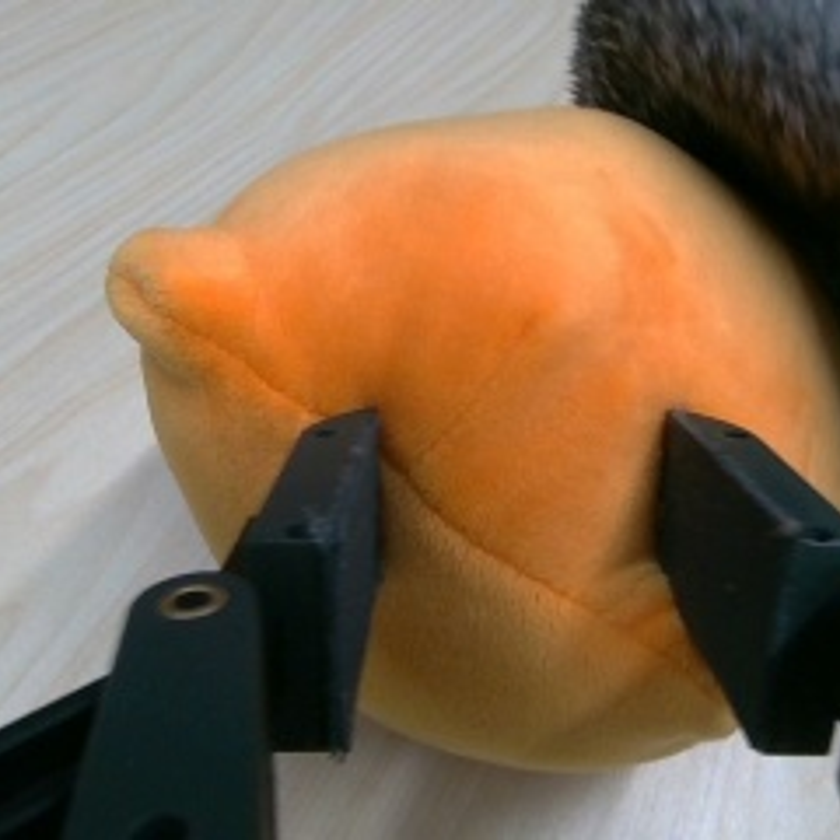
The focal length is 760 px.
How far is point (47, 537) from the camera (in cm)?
17.8
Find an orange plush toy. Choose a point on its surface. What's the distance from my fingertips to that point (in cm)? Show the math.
Where the fingertips would meet: at (519, 470), depth ~ 11.4 cm
Orange plush toy: at (502, 400), depth ~ 9.2 cm
Ahead = object depth - fingertip depth = 9.2 - 11.4 = -2.2 cm
Right of the fingertips ~ -0.4 cm
Down from the fingertips ~ -1.0 cm
Straight-line distance = sqrt(ahead**2 + right**2 + down**2) = sqrt((-2.2)**2 + (-0.4)**2 + (-1.0)**2) = 2.4 cm
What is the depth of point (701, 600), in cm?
8.6
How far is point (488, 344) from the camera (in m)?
0.09
